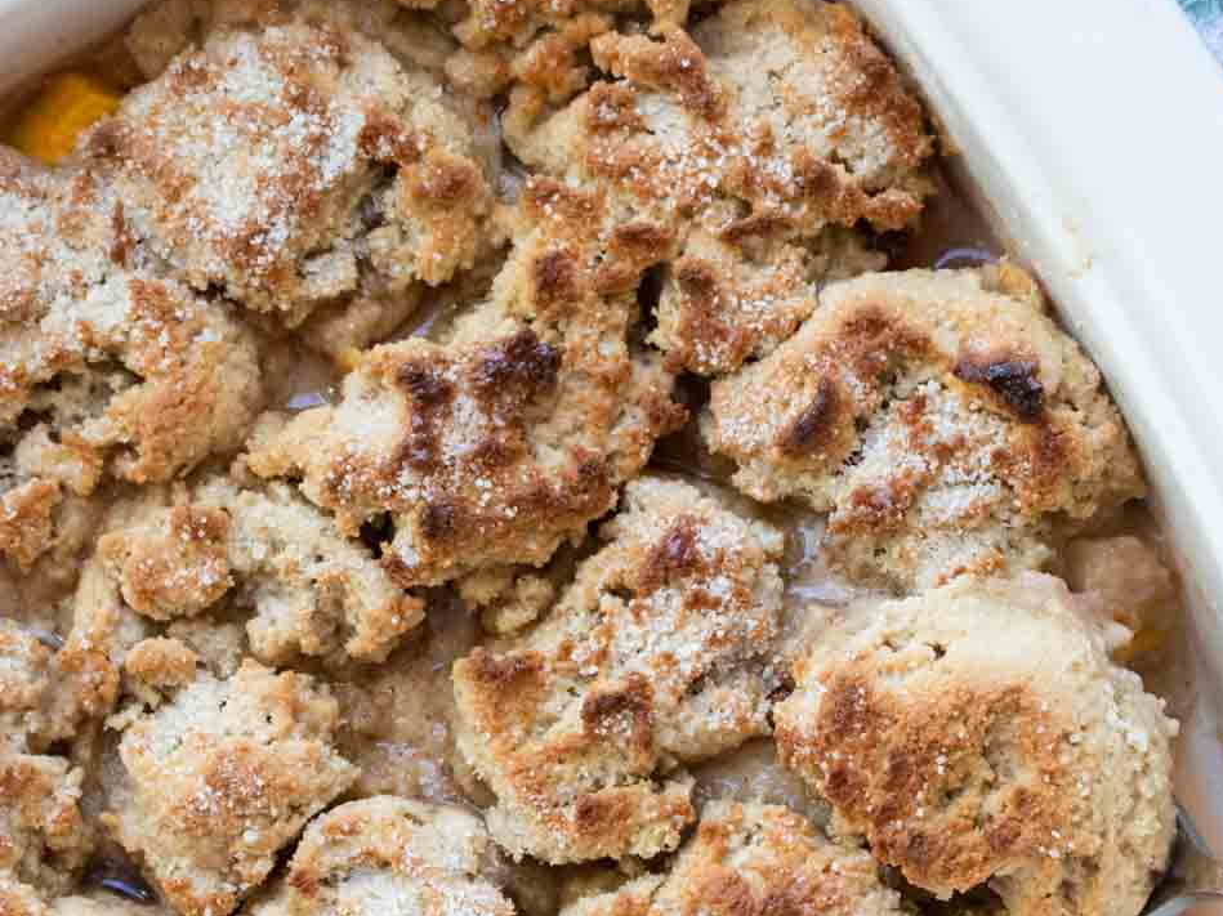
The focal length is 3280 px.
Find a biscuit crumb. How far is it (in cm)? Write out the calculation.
Position in the image: (928, 427)
Opposite edges: (710, 407), (1132, 450)
Apparent span = √((1132 - 710)² + (450 - 407)²) = 424 px
True span ≈ 6.2 cm
Distance from the camera = focal length · true span / apparent span = 3280 · 6.2 / 424 = 48.0 cm
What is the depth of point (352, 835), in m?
0.479
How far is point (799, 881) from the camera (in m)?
0.473
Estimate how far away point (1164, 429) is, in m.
0.477
